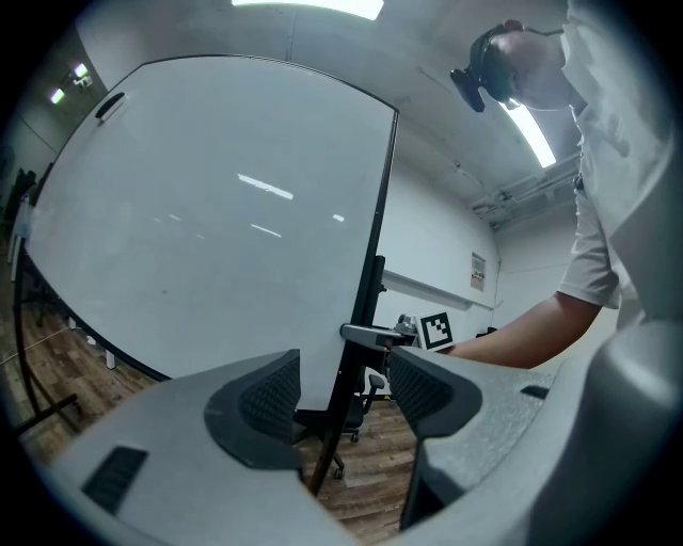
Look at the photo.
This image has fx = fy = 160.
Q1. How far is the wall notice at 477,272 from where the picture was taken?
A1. 2259 mm.

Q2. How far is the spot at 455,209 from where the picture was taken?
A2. 2228 mm.

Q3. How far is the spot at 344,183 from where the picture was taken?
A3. 216 mm.

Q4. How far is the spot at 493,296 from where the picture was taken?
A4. 2381 mm.

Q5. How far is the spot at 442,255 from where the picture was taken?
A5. 2015 mm.

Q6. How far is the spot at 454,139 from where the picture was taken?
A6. 1577 mm.

